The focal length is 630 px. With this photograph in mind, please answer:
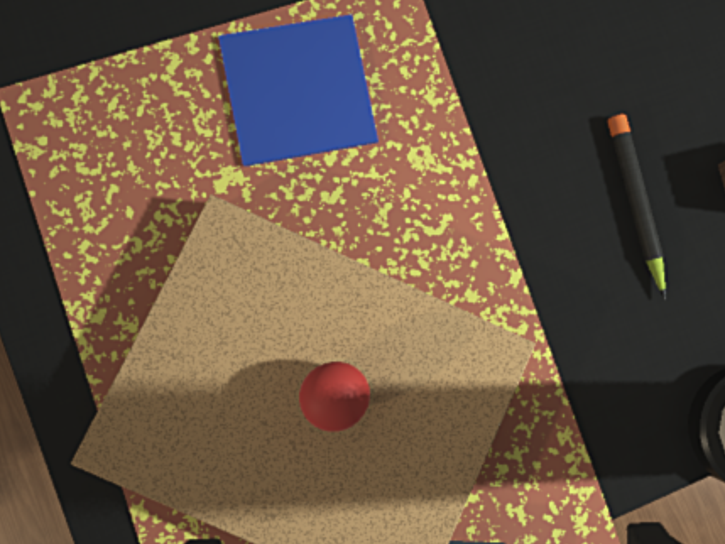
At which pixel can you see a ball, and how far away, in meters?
(335, 396), 0.373 meters

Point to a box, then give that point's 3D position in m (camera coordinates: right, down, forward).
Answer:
(245, 424), at (-0.070, 0.098, 0.419)

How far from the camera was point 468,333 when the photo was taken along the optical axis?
41.1cm

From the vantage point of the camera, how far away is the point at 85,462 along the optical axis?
0.426 m

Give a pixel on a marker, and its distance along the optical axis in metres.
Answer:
(637,198), 0.431 metres

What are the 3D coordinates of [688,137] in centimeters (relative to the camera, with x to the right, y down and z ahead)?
(25.1, -10.3, 44.5)

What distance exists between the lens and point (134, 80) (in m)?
0.484

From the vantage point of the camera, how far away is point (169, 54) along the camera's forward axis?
484 mm

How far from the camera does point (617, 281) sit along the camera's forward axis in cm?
43.9

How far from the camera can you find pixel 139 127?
1.576 feet

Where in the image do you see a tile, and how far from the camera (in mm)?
(298, 90), 468 mm

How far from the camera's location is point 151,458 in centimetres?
42.2

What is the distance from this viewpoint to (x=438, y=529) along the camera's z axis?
40.0cm
